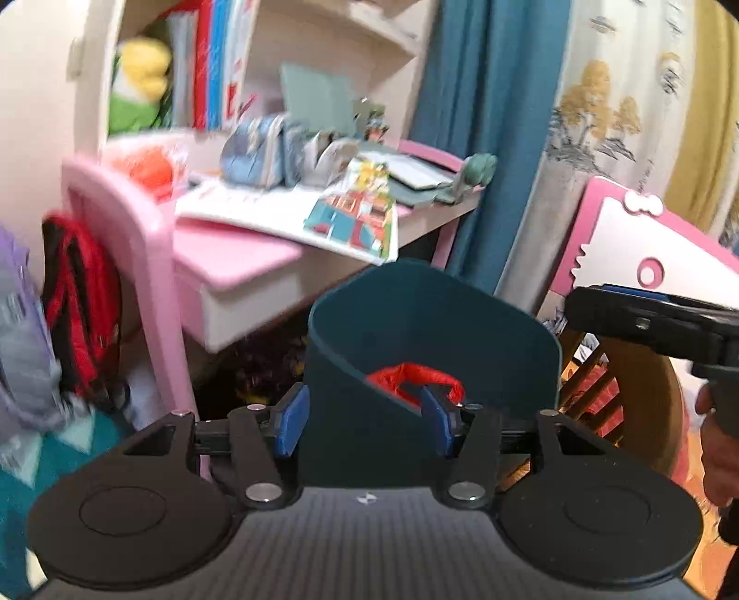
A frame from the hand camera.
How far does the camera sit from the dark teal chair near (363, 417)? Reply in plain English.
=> I can't see the dark teal chair here.
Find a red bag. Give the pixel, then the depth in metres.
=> (83, 296), 0.420m
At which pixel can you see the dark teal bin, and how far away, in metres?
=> (439, 333), 0.426m
